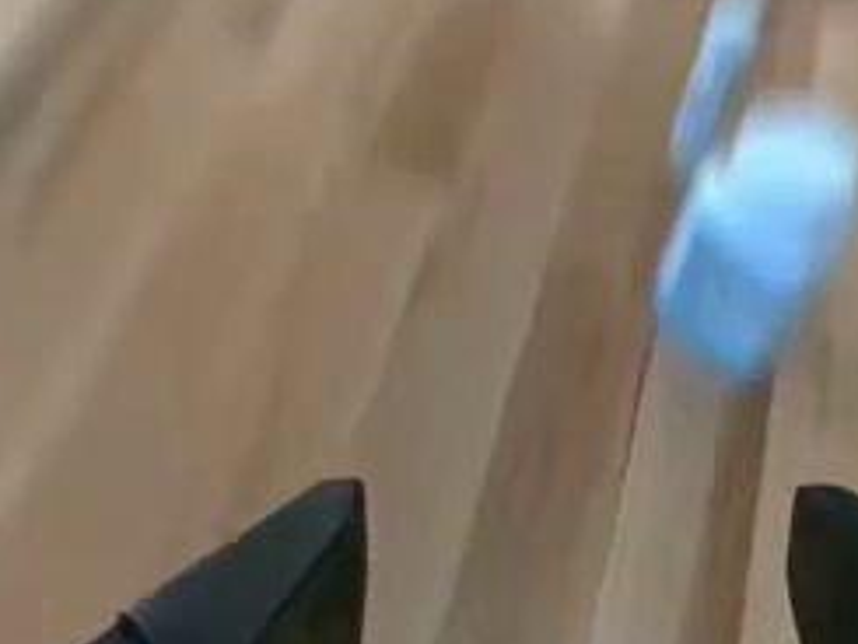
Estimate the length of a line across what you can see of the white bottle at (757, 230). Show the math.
Physical size ≈ 5.1 cm
Edge pixels: (689, 196), (833, 268)
Apparent size = √((833 - 689)² + (268 - 196)²) = 161 px
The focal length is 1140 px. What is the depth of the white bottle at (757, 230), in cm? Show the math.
Distance = focal length × physical size / apparent size = 1140 × 5.1 / 161 = 36.1 cm
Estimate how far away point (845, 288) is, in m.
0.430
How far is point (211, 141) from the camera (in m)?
0.433
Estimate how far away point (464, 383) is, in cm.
38.5
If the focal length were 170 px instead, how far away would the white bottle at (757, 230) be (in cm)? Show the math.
Distance = focal length × physical size / apparent size = 170 × 5.1 / 161 = 5.4 cm
